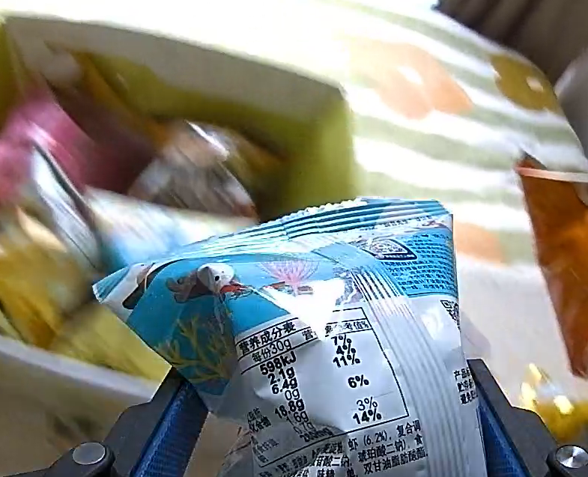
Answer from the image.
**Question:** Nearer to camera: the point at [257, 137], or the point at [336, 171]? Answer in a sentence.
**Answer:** The point at [336, 171] sits closer.

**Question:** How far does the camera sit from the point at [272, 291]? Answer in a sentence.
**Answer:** I'd say 9.0 cm.

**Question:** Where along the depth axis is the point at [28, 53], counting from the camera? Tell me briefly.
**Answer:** 32.7 cm or so.

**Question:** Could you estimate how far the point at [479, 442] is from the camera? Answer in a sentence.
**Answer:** It's roughly 8.0 cm from the lens.

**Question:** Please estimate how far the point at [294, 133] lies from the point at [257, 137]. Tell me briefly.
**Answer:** About 3.2 cm.

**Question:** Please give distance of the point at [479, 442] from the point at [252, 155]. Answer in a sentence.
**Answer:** That's roughly 29.3 cm.

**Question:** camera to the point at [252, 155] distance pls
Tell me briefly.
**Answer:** Somewhere near 34.6 cm.

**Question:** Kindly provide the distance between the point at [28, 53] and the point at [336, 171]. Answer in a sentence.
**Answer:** My estimate is 28.4 cm.

